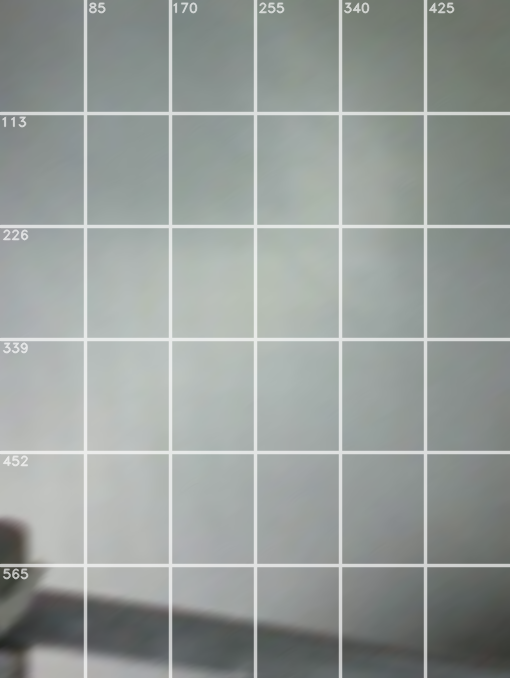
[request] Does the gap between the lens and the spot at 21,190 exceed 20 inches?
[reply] no
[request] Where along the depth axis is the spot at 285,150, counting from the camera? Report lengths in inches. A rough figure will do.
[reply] around 10 inches
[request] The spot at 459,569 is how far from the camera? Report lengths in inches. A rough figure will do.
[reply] around 11 inches
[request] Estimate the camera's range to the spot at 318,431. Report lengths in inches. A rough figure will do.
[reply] around 11 inches
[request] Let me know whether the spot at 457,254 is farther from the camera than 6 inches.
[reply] yes
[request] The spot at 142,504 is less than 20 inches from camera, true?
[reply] yes
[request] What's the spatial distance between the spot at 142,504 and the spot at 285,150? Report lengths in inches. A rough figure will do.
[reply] around 4 inches
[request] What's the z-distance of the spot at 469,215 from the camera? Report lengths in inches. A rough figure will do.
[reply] around 10 inches
